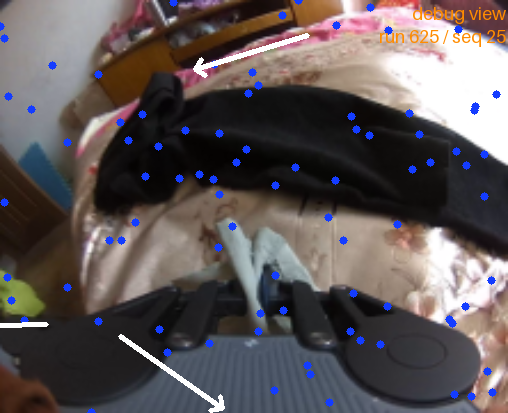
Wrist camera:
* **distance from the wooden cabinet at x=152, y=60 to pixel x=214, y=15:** 37cm.
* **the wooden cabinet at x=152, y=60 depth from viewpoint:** 83cm.
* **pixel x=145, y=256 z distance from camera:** 24cm.
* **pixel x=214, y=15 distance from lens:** 83cm.
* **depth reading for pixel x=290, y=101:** 26cm.
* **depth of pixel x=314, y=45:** 48cm.
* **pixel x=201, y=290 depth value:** 9cm.
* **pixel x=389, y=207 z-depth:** 17cm.
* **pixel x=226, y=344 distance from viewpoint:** 5cm.
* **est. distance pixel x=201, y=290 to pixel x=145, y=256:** 18cm.
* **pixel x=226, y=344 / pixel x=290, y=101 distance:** 27cm.
